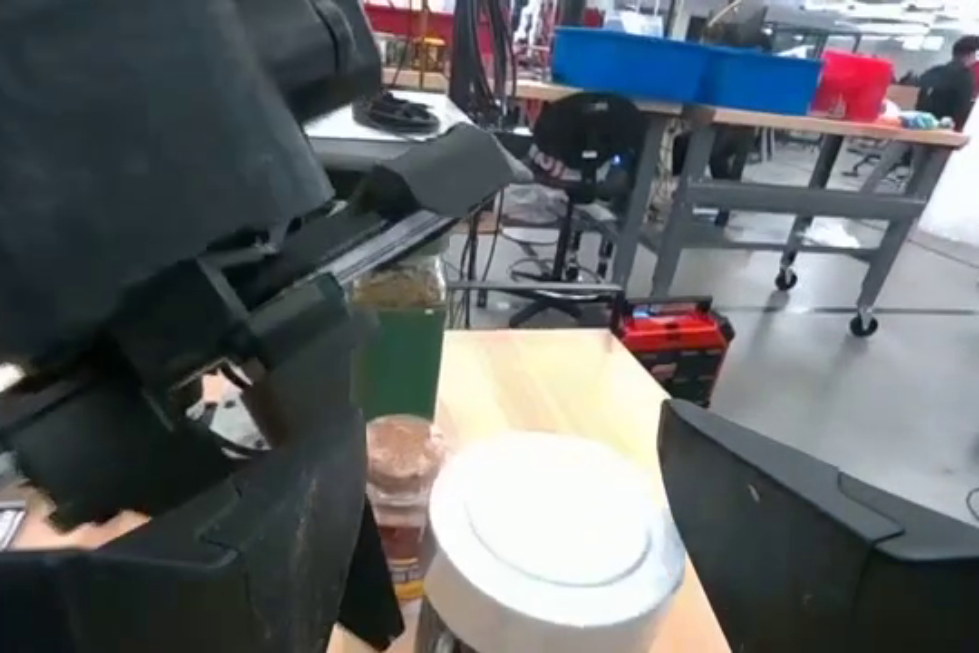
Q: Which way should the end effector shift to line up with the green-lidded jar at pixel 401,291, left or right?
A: left
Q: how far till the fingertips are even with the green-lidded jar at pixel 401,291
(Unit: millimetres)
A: 144 millimetres
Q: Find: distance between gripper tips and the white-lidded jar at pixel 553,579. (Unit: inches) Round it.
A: 1 inch
